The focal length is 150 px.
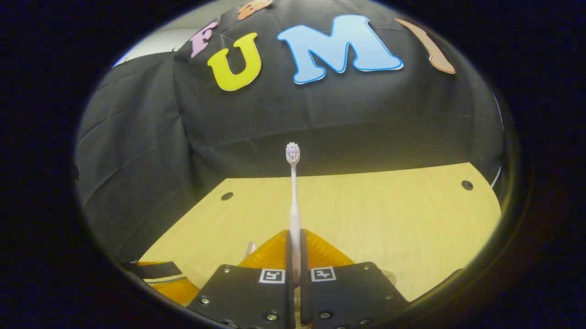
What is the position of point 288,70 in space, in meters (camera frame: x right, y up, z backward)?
(-0.017, 0.386, -0.404)

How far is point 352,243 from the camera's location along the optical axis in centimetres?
23.5

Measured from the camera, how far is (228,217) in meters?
0.398

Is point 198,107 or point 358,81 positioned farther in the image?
point 198,107

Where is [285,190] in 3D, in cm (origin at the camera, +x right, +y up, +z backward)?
(-2.5, -8.2, -48.4)

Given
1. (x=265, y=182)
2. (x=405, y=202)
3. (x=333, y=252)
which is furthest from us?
(x=265, y=182)

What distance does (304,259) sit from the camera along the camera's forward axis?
0.084 metres

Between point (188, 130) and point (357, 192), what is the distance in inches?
39.15

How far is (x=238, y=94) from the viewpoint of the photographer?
0.524m

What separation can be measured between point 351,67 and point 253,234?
587mm

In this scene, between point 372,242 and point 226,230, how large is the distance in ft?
1.166

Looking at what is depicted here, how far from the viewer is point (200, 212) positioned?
448 millimetres

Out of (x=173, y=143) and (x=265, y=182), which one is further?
(x=173, y=143)

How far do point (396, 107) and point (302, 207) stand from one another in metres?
0.428

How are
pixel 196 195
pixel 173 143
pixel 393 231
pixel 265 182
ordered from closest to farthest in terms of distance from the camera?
1. pixel 393 231
2. pixel 265 182
3. pixel 173 143
4. pixel 196 195

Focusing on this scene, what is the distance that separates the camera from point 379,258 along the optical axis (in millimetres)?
179

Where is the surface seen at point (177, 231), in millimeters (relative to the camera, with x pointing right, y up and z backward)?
(-401, -247, -345)

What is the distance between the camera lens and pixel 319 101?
42.3 centimetres

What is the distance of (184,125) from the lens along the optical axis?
0.742 m

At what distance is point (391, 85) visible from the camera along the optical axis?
0.934ft

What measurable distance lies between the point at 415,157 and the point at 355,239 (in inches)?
14.29

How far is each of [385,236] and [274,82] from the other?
61.1 cm

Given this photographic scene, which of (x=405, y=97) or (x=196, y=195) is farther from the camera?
(x=196, y=195)
